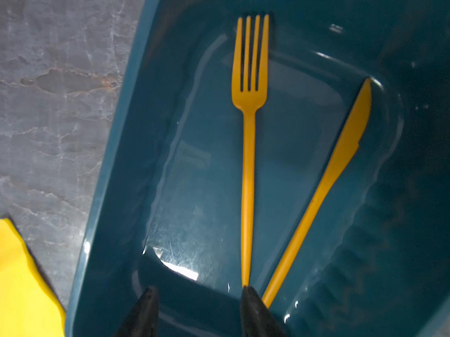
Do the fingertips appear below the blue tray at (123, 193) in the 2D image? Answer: yes
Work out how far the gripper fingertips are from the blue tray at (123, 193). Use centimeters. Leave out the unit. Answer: 6.2
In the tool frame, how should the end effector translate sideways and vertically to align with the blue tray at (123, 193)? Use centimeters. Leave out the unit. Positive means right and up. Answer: (-4.0, +2.9)
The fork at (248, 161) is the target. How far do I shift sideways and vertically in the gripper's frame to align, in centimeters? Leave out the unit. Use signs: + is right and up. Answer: (+3.6, +3.3)
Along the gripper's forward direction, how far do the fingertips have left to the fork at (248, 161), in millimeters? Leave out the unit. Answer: 72
